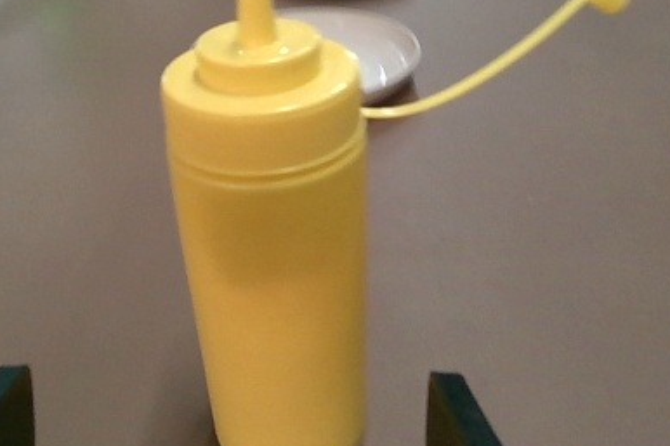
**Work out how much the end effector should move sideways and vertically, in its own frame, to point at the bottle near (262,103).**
right: 7 mm, up: 68 mm

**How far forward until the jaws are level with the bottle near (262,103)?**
18 mm

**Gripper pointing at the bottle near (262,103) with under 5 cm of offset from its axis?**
nope

